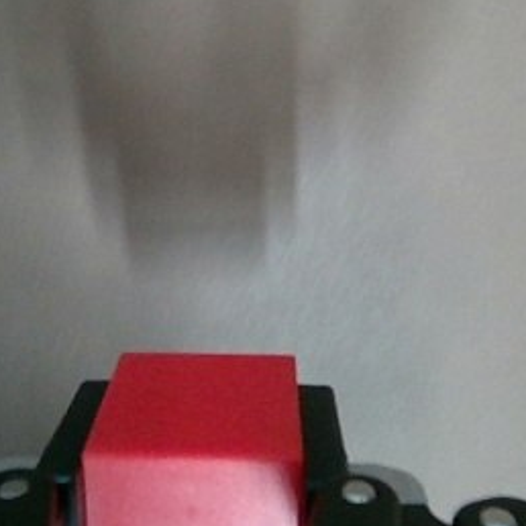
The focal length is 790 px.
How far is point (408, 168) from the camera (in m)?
0.200
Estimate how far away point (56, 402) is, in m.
0.229
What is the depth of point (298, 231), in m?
0.209
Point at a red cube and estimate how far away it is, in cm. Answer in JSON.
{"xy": [192, 463], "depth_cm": 11.2}
